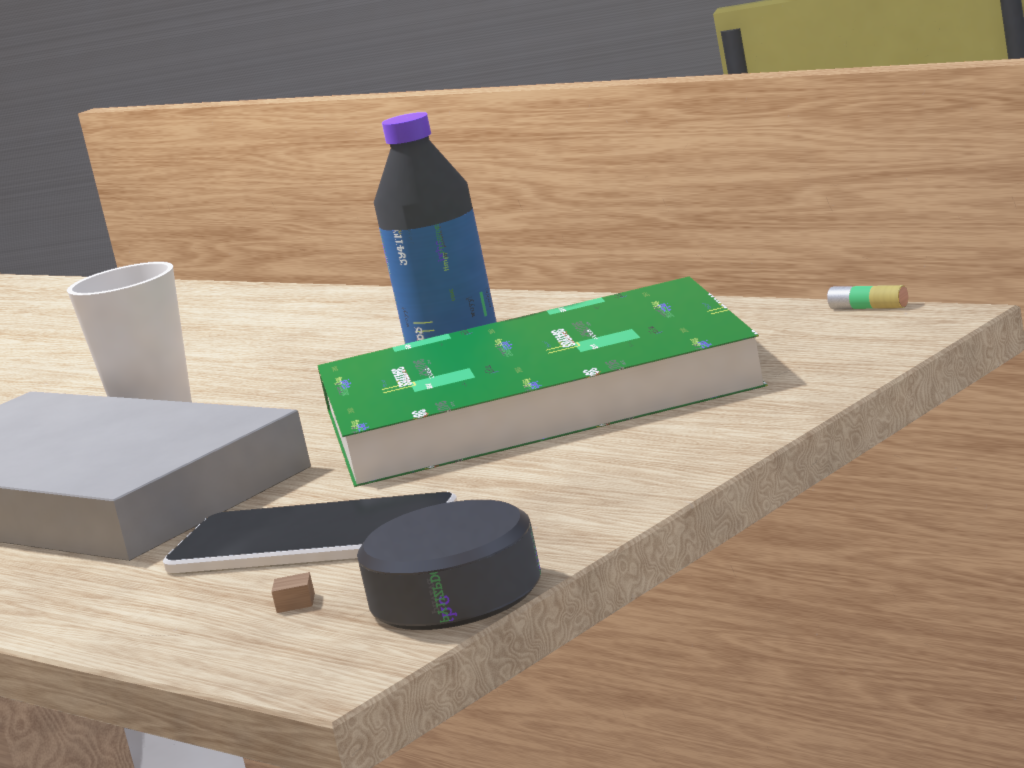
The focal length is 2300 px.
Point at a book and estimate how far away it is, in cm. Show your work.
Pixel: (536, 378)
Edges: (333, 426), (748, 326)
Size in the image = sqrt((748 - 333)^2 + (426 - 326)^2) = 427 px
Real size: about 25.0 cm
Distance from the camera = focal length * real size / size in the image = 2300 * 25.0 / 427 = 134.7 cm
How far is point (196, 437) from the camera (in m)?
1.335
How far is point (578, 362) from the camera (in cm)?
134.4
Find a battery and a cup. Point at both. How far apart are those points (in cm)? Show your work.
Battery: pixel (867, 297), depth: about 143.5 cm
Cup: pixel (134, 331), depth: about 146.4 cm
Difference in the image plane: about 46.3 cm
Depth difference = 146.4 - 143.5 = 2.9 cm
Total distance = sqrt(difference in the image plane^2 + depth difference^2) = sqrt(46.3^2 + 2.9^2) = 46.4 cm
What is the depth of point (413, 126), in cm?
147.0
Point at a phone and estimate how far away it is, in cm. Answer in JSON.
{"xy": [290, 533], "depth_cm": 122.6}
